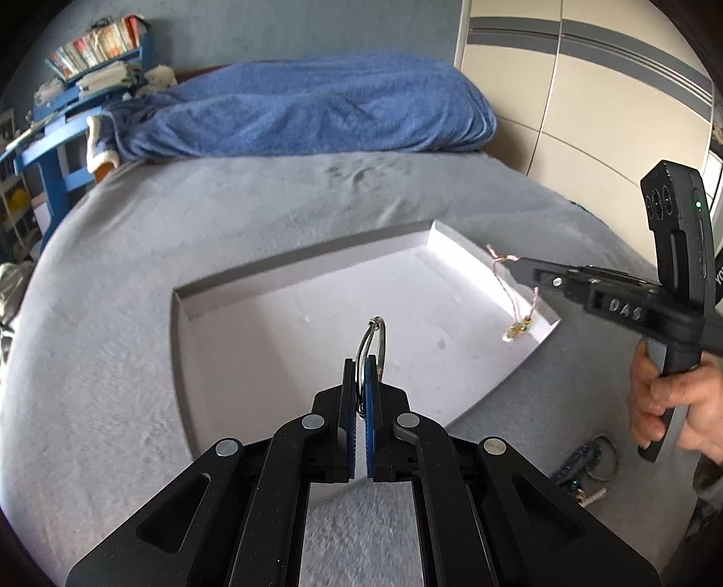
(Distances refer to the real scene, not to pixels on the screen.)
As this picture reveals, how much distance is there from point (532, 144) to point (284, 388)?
164.6 centimetres

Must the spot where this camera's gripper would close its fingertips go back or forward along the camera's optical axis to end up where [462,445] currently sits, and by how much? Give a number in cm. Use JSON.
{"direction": "back", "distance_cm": 6.0}

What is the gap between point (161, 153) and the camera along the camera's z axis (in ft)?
1.83

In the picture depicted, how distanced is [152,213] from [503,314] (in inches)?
21.26

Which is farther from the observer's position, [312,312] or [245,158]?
[245,158]

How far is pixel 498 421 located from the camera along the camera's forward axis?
0.576ft

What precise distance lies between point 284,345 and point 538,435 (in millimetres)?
215

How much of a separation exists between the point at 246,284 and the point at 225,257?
8.9cm

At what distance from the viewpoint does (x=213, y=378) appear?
0.18 m

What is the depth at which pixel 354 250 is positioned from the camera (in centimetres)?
28.2

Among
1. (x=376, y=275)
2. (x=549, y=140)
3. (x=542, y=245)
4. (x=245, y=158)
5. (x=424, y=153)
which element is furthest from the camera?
(x=549, y=140)

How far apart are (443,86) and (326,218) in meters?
0.80

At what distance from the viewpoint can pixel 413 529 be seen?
0.12 meters

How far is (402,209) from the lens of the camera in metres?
0.43

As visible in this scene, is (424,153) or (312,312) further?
(424,153)

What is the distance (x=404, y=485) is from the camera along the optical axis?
0.14 m

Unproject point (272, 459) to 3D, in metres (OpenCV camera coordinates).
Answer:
(-0.023, 0.042, 0.061)

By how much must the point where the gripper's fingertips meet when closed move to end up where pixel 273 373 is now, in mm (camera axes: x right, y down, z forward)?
(-65, 21, 62)

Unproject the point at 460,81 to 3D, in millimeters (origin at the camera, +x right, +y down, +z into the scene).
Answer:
(366, -801, 748)

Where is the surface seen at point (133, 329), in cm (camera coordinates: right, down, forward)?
(-21.8, 3.0, 19.9)

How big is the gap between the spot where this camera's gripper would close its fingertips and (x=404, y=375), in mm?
81

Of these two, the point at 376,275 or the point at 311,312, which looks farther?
the point at 376,275

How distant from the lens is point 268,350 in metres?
0.21

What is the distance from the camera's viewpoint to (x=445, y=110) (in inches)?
28.76

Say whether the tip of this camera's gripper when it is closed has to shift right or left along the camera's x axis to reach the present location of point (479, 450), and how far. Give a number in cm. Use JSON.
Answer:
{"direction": "right", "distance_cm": 3.2}

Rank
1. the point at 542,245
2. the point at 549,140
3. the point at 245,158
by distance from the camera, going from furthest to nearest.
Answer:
the point at 549,140 → the point at 245,158 → the point at 542,245

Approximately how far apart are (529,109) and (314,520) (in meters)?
1.77
